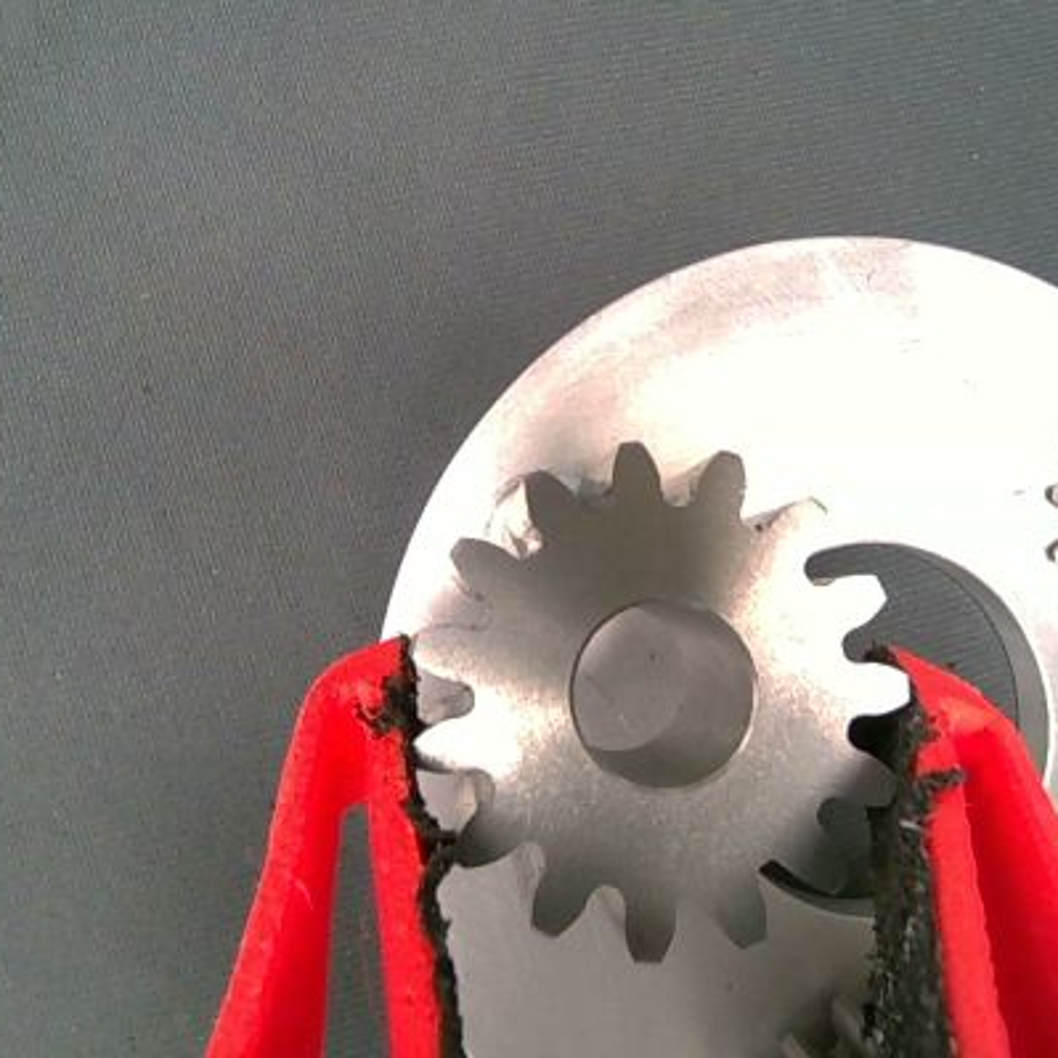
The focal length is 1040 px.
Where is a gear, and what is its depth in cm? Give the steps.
Position in the image: (672, 818)
Edge pixels: (661, 486), (661, 958)
Span in the image = 958 - 486 = 472 px
Real span ≈ 3.8 cm
Depth = focal length * real span / span in the image = 1040 * 3.8 / 472 = 8.4 cm
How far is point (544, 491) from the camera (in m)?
0.088
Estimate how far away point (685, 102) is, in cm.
15.1
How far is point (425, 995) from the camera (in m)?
0.067
